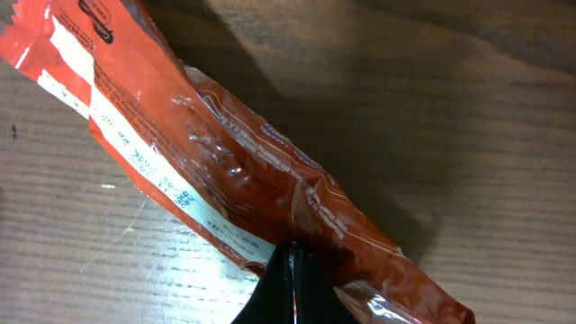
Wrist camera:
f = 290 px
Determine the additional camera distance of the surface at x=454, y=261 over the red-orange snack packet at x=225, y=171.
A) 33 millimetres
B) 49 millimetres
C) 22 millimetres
C
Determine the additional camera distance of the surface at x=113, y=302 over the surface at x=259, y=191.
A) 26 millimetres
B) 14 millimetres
A
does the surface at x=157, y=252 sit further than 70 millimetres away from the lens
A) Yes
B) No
A
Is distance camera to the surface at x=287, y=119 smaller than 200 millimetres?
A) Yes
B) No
A
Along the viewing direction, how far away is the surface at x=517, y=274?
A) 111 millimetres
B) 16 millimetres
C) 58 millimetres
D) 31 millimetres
A
